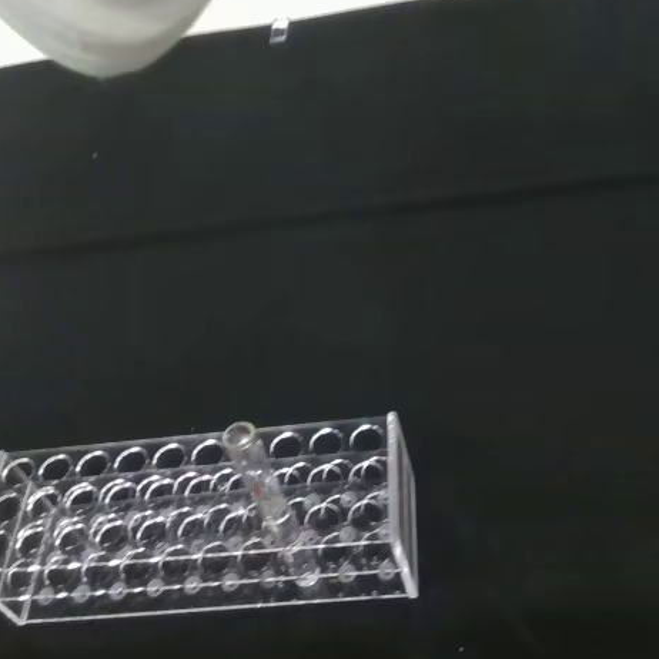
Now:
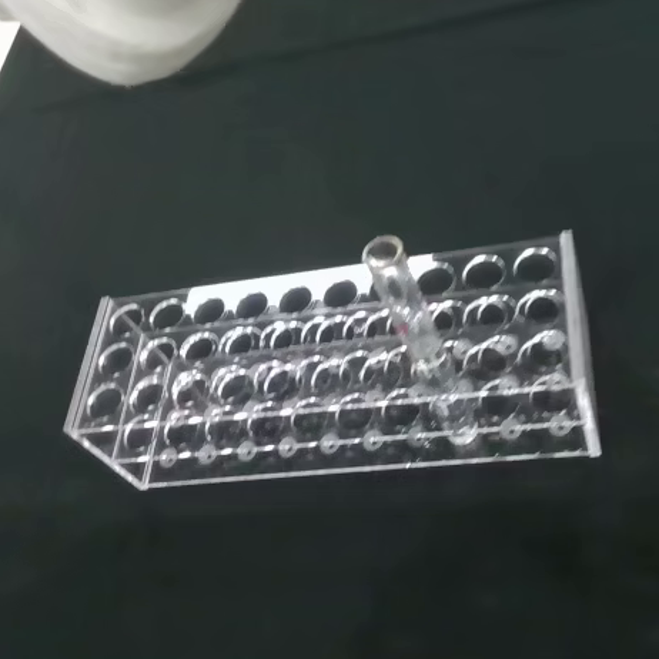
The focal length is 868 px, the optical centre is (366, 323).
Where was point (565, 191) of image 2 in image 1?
[405, 368]
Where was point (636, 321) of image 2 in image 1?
[454, 482]
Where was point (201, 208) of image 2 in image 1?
[93, 365]
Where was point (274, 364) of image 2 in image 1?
[148, 513]
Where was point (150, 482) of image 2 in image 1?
[28, 619]
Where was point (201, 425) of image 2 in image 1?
[78, 569]
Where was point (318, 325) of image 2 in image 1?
[189, 479]
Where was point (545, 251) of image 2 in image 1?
[375, 427]
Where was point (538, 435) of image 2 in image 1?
[368, 580]
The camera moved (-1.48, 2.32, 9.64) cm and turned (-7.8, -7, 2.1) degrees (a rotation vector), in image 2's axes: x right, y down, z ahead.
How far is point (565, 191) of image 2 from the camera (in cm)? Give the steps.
Match in image 1: (405, 368)
Lens distortion: small
Without the rotation = (405, 368) rotated by (7.8, 7, -2.1) degrees = (512, 246)
Disparity in y = 246 - 191 = 55 px
Pixels from centre = 246 - 323 = -77 px
Depth = (focal length * move down - pixels from centre * move ahead) / disparity = (868 * 2.32 - (-77) * 9.64) / 55 = (2013.76 - (-742.28)) / 55 = 2756.04 / 55 = 50.1 cm
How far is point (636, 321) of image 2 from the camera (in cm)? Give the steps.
Match in image 1: (454, 482)
Lens distortion: small
Without the rotation = (454, 482) rotated by (7.8, 7, -2.1) degrees = (565, 359)
Disparity in x = 565 - 636 = -71 px
Pixels from centre = 565 - 366 = 199 px
Depth = (focal length * move right - pixels from centre * move ahead) / disparity = (868 * (-1.48) - 199 * 9.64) / (-71) = (-1284.64 - 1918.36) / (-71) = -3203 / (-71) = 45.1 cm
